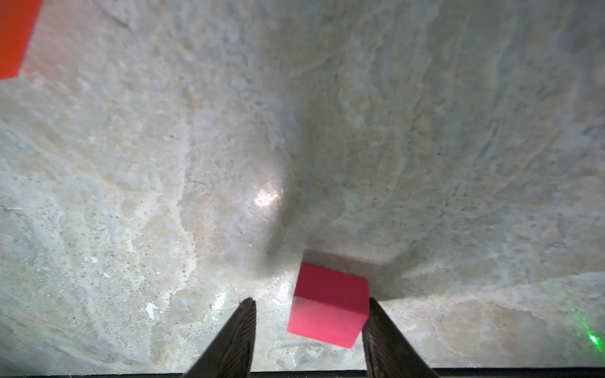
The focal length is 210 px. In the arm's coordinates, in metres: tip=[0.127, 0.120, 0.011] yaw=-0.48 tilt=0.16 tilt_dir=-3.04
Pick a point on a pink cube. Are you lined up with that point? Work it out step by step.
Pink cube: pixel (327, 308)
Where the gripper would land: (309, 308)
Error right in the image ≈ 0.008 m
Error up in the image ≈ 0.010 m
Image right, in the arm's axes = (cos(yaw), sin(yaw)) = (cos(-0.48), sin(-0.48)) = (0.887, -0.462)
Image up, in the arm's axes = (-sin(yaw), cos(yaw)) = (0.462, 0.887)
Move = error right × image right + error up × image up = 0.008 × (0.887, -0.462) + 0.010 × (0.462, 0.887) = (0.012, 0.005) m
Goal = tip + move = (0.127, 0.120) + (0.012, 0.005) = (0.139, 0.125) m
Distance to move = √(0.012² + 0.005²) = 0.013 m
Lined up (within 0.02 m)? 0.013 < 0.02, so yes
